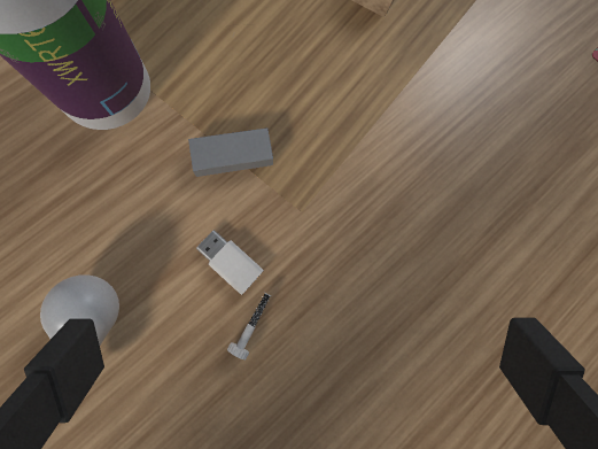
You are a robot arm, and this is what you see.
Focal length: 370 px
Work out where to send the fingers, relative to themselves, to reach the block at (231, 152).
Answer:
Should be 40 mm left, 19 mm up and 147 mm forward.
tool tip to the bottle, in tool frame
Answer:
The fingertips need to go 100 mm left, 82 mm up and 86 mm forward.
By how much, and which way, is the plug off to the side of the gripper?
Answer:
Best guess: 39 mm left.
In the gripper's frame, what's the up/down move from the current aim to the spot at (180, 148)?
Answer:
A correction of 18 mm up.
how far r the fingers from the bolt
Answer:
About 124 mm straight-line.
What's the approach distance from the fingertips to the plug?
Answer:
Roughly 116 mm ahead of the tips.
